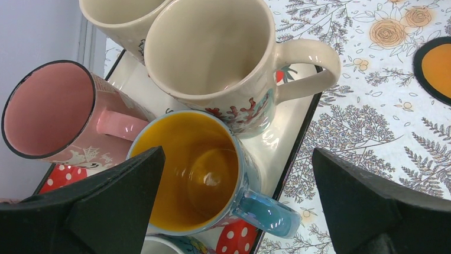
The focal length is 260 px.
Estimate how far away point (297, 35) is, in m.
0.321
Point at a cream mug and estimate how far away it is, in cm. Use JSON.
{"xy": [216, 56], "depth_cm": 24.9}
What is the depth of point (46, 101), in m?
0.229
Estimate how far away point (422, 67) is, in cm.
27.7
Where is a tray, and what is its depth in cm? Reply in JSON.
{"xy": [273, 147], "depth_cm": 27.8}
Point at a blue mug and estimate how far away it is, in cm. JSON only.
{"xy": [208, 195], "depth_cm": 26.8}
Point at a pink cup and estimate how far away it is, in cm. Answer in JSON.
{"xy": [72, 122], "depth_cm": 25.0}
